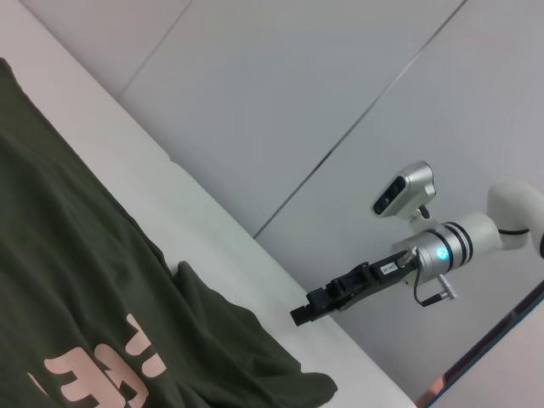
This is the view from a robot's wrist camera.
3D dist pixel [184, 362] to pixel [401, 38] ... 65.9 centimetres.
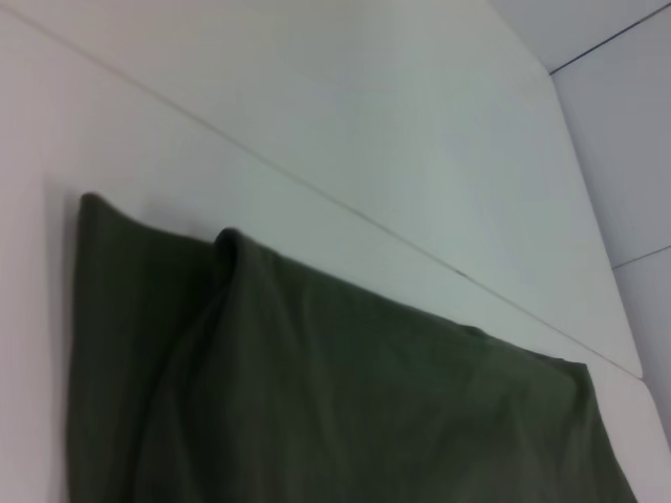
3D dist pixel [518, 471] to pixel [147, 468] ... 30.7 centimetres.
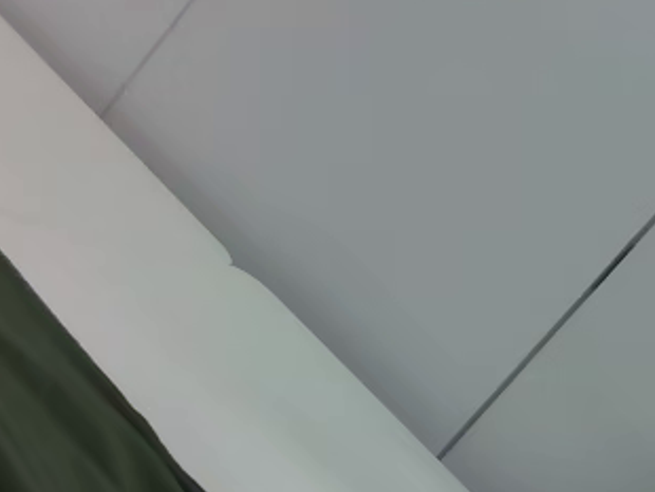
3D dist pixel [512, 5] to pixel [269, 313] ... 27.9 centimetres.
